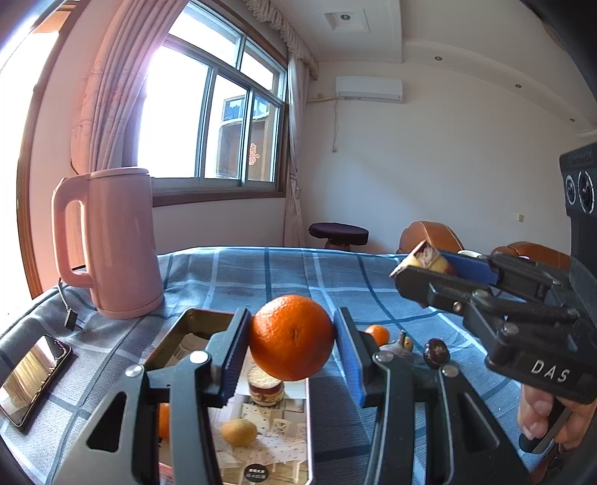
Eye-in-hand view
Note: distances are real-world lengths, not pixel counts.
As the crow flies, point (317, 349) to point (149, 322) is 28.9 cm.
Comparing point (336, 236) with point (149, 322), the object at greater depth is point (336, 236).
Between point (325, 79) and point (345, 345), the more distant from the lens is point (325, 79).
Of point (317, 349) and point (97, 258), the more distant from the viewpoint is point (97, 258).
From where the picture was taken, point (347, 71) is about 207.5 cm away.
Straight-line distance, point (97, 258) to point (325, 79): 302.7 cm.
